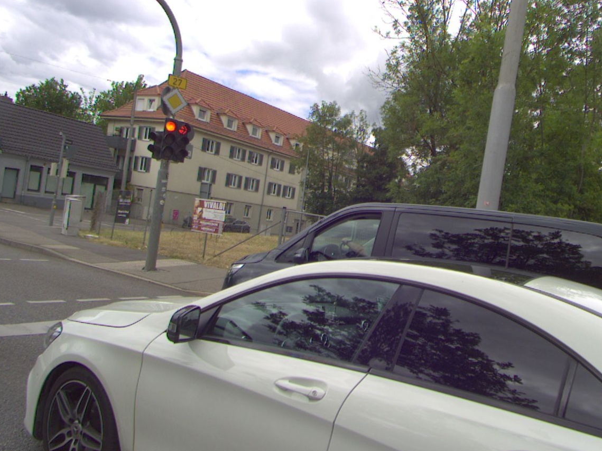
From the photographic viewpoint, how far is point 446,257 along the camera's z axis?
7.99 feet

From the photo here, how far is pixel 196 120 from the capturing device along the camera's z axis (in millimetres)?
52925

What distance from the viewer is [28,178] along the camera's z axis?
4098cm

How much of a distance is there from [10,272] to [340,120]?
36.1 metres

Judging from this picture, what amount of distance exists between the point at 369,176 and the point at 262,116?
23.6 metres

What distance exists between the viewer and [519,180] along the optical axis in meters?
10.7

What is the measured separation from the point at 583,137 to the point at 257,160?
50.7m

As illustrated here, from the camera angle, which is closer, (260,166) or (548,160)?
(548,160)

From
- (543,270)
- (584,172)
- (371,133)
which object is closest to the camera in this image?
(543,270)

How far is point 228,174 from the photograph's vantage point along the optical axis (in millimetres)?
56524

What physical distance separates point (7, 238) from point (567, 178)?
1396 centimetres

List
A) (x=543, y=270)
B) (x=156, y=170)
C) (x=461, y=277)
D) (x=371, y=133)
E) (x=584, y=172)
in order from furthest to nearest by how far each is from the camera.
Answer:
(x=156, y=170), (x=371, y=133), (x=584, y=172), (x=543, y=270), (x=461, y=277)

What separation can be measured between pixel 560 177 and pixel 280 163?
52782mm

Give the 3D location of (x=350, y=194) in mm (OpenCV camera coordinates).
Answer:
(4347, -2536, 44712)

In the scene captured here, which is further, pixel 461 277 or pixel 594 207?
pixel 594 207

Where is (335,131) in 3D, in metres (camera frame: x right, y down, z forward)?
(2.97, -7.50, 43.09)

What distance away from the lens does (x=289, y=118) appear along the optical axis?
6980 centimetres

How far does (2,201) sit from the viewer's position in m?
39.9

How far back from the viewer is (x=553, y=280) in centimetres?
226

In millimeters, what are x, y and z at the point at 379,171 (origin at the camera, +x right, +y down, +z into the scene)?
(6860, -4473, 44920)

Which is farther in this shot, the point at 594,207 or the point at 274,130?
the point at 274,130

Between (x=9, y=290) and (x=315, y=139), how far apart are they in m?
36.2

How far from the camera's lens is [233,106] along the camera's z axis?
2366 inches
